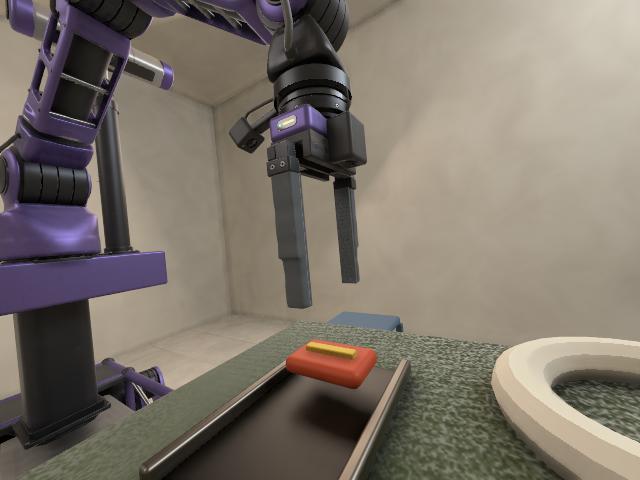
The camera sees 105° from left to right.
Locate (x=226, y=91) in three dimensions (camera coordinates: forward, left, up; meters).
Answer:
(2.821, 1.075, 1.707)

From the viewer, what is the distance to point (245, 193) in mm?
2909

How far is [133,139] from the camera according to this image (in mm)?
2376

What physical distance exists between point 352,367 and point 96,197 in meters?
2.748

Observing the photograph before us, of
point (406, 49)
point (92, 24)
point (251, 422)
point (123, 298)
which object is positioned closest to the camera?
point (251, 422)

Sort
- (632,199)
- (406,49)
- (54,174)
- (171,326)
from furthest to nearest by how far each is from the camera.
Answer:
1. (171,326)
2. (406,49)
3. (632,199)
4. (54,174)

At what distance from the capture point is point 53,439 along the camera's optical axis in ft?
1.513

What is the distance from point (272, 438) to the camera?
20.9 cm

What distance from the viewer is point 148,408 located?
268 mm

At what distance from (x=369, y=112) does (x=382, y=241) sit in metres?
1.092

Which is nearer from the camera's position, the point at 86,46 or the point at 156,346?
the point at 86,46

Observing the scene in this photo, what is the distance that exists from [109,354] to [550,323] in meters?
3.329

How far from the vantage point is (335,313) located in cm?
235.0

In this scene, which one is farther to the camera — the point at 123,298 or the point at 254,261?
the point at 254,261

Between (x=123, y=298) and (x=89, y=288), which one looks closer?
(x=89, y=288)

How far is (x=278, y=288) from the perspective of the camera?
8.914ft

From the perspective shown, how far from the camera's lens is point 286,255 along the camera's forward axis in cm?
17.6

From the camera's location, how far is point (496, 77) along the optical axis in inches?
63.24

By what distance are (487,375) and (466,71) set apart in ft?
6.893

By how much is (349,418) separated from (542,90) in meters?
2.127

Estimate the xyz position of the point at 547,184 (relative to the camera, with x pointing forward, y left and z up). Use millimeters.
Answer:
(1505, -1395, 340)

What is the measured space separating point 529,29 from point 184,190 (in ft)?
10.394

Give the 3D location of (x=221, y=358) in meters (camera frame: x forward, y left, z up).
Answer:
(1.935, 0.777, -0.934)
